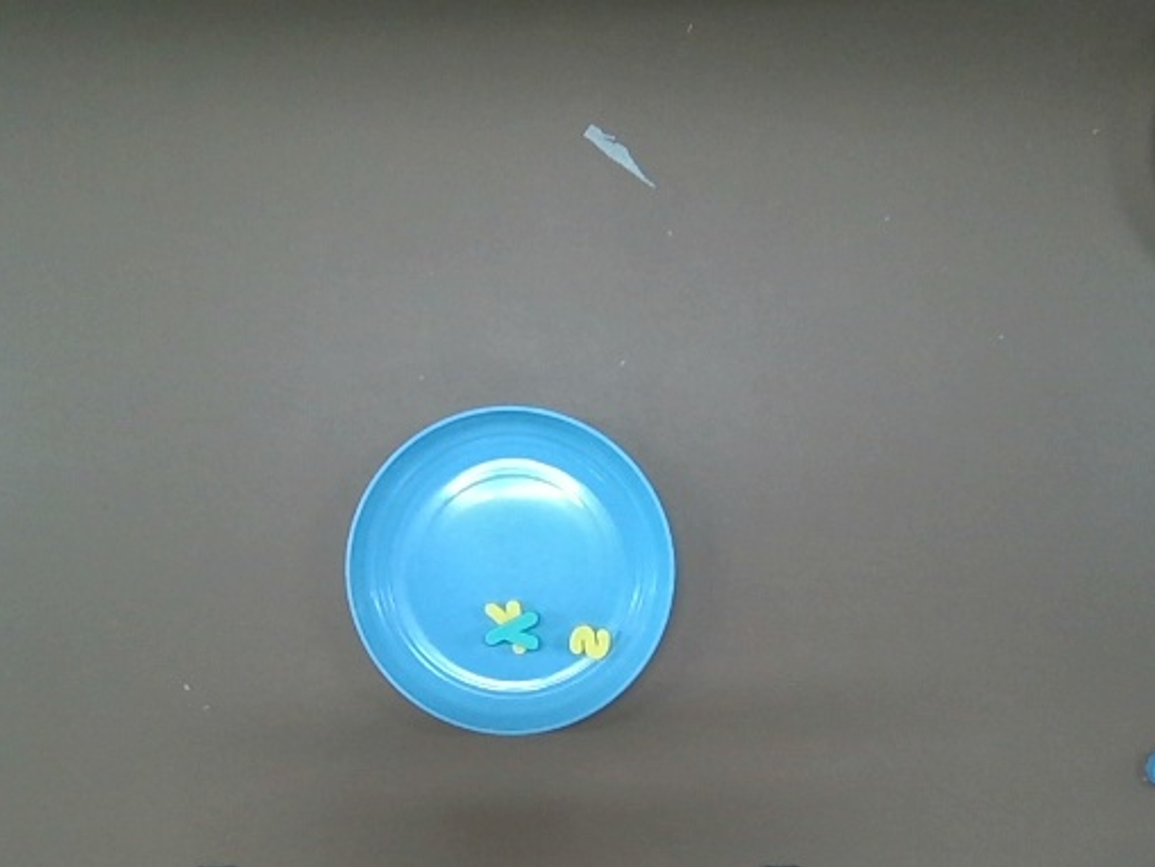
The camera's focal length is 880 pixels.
The span of the blue plate located at <509, 561> from edge to edge is 0.195 m.
Along the camera's viewing axis, the blue plate located at <509, 561> is 0.545 m out.
